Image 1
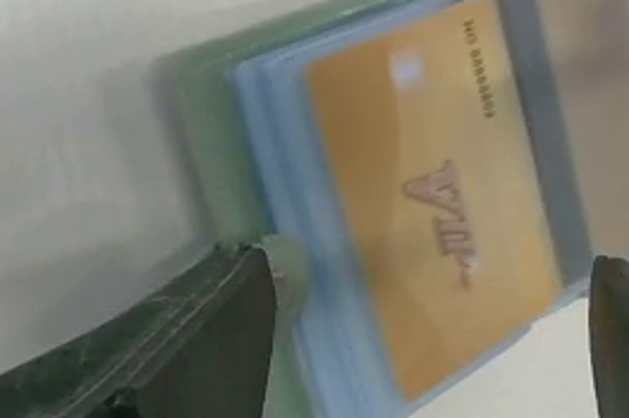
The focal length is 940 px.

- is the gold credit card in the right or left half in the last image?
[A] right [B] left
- [A]
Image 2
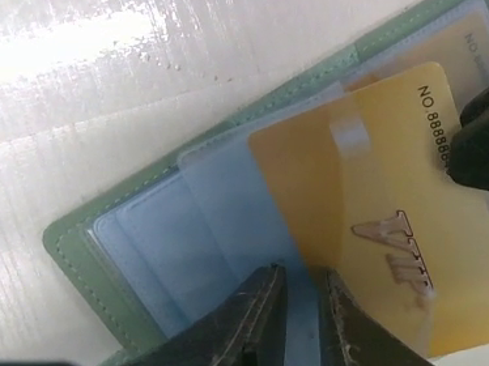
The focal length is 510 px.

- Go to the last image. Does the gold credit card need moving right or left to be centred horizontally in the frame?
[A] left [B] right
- [A]
